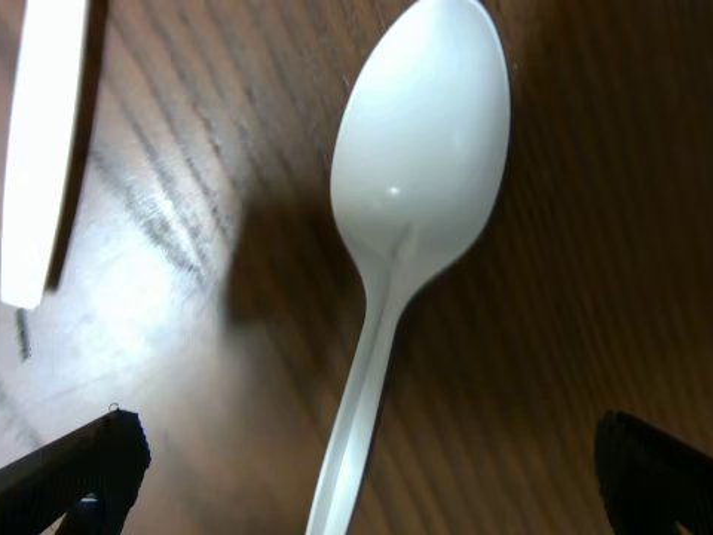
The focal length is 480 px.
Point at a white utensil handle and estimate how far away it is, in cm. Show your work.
Position in the image: (349, 443)
Endpoints: (337, 413), (374, 423)
Size in the image = √((374 − 337)² + (423 − 413)²) = 38 px
Physical size ≈ 1.0 cm
Distance = focal length × physical size ÷ size in the image = 480 × 1.0 ÷ 38 = 12.6 cm
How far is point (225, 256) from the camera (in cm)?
11.5
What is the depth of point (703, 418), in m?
0.14
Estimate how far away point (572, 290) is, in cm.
12.1
